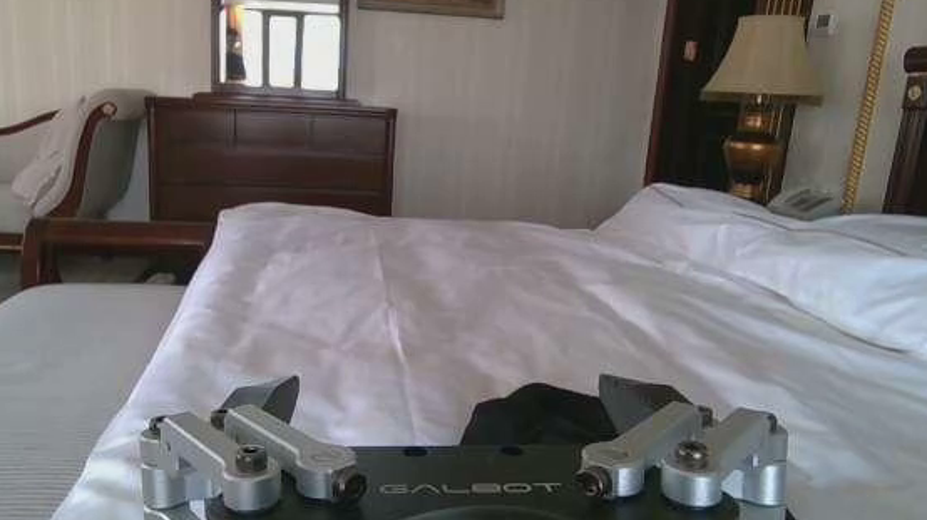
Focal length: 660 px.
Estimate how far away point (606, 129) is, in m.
3.83
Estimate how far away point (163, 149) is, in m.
3.03
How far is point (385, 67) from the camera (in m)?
3.58
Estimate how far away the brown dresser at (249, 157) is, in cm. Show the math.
True size: about 112.1 cm
Edges: (151, 157), (392, 157)
Size in the image = 392 - 151 = 241 px
Depth = focal length * true size / size in the image = 660 * 112.1 / 241 = 307.0 cm
